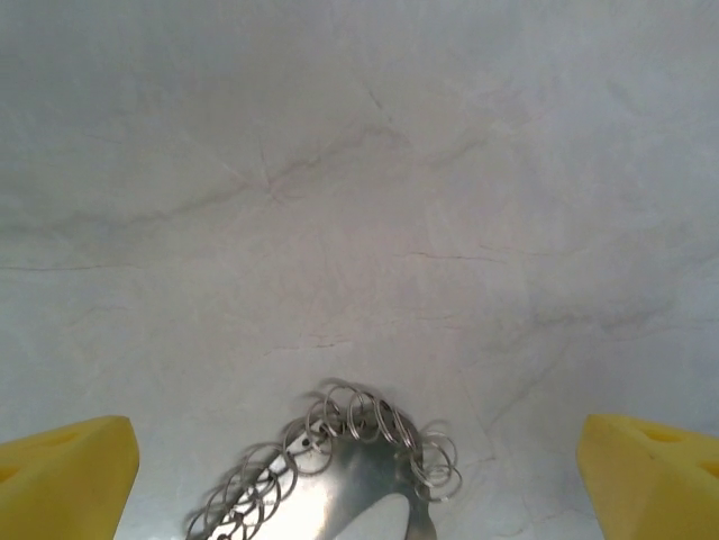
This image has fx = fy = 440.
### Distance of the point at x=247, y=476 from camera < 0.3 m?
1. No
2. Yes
2. Yes

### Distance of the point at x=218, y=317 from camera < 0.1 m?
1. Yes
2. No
2. No

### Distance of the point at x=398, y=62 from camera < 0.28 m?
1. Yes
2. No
1. Yes

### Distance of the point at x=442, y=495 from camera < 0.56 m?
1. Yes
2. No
1. Yes

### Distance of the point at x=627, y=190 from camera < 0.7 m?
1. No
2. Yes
2. Yes

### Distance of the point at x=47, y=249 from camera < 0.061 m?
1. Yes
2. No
2. No

